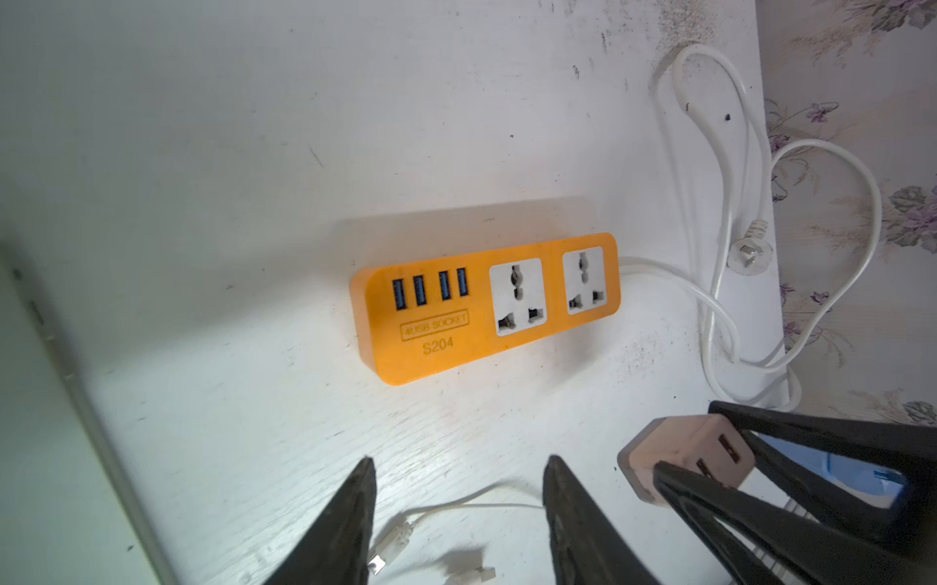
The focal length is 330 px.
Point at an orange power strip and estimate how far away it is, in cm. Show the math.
Pixel: (444, 311)
Edge pixels: (481, 252), (496, 352)
Span in the image = √((496 - 481)² + (352 - 252)²) = 101 px
True span ≈ 4.7 cm
Distance = focal length · true span / span in the image = 330 · 4.7 / 101 = 15.4 cm
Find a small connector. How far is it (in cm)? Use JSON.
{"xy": [392, 545], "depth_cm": 16.6}
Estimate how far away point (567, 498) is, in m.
0.076
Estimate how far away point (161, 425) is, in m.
0.128
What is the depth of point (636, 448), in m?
0.178
